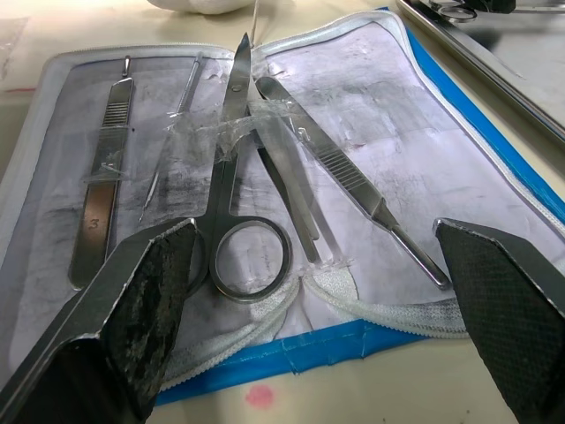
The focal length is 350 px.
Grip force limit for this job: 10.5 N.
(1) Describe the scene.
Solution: Several metal dissection tools lie in an open zippered case with blue edging on a pale surface. Clear tape runs across some of them. Dark gripper fingers show at the lower left and right, and part of a metal tray is at the upper right.
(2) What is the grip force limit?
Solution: The grip force limit is 10.5 N.
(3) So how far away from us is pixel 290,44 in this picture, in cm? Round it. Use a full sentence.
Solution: The z-distance from the camera to pixel 290,44 is 19 centimetres.
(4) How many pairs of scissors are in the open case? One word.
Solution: One
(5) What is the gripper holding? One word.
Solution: Nothing
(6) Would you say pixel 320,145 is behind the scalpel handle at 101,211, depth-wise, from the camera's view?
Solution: yes
